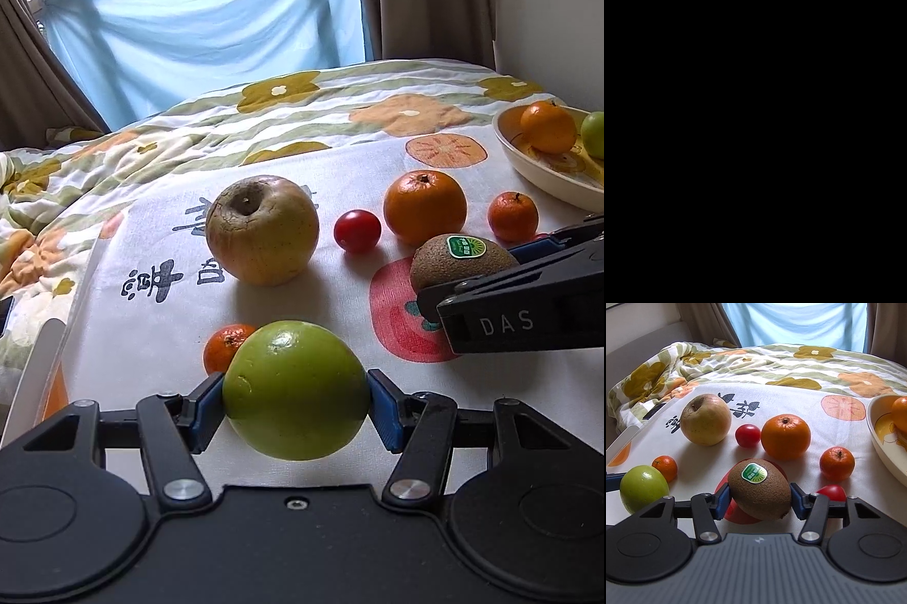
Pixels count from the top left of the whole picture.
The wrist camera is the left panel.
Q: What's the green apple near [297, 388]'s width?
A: I'd estimate 0.05 metres.
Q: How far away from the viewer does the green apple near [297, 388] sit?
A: 0.12 metres, roughly.
